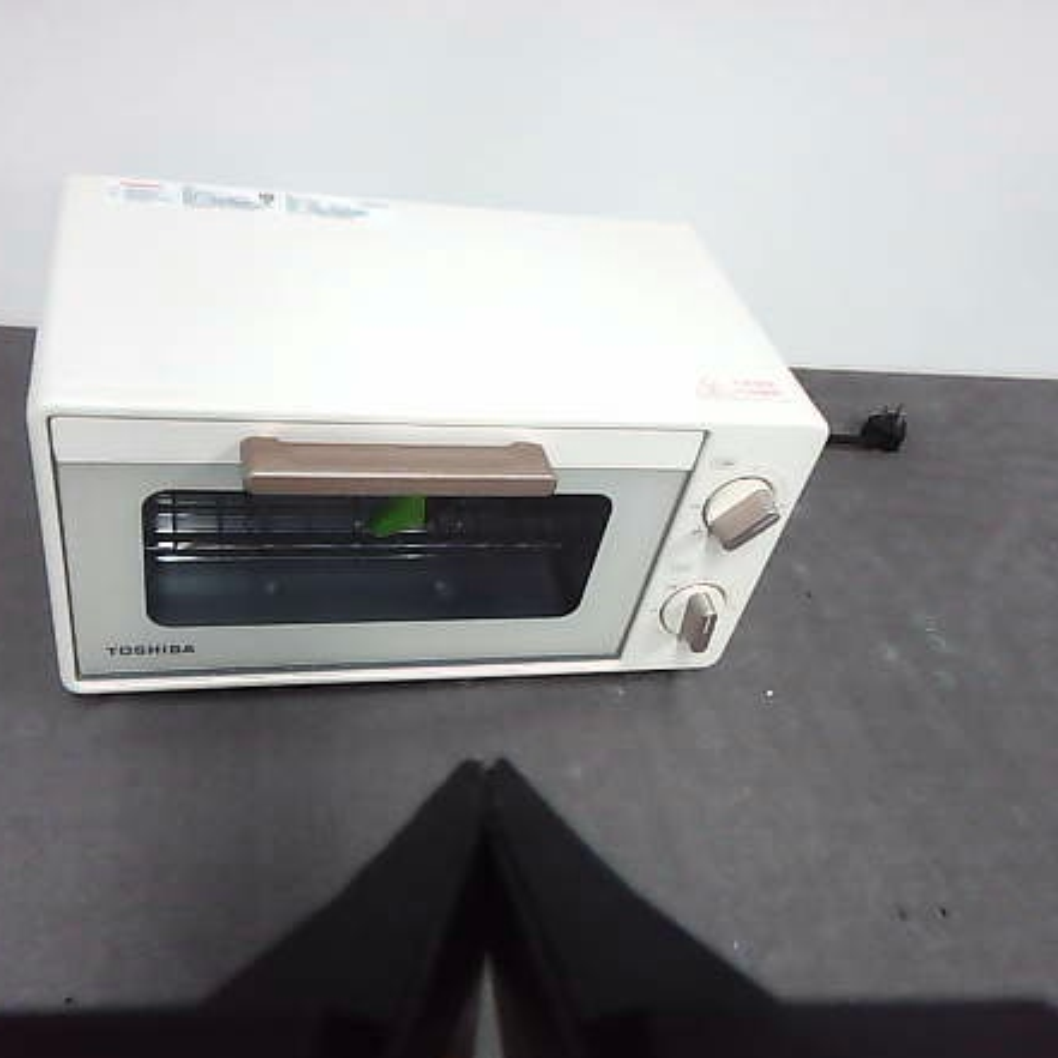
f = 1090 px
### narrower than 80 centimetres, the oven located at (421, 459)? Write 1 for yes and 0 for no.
1

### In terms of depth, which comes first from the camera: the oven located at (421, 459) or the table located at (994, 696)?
The oven

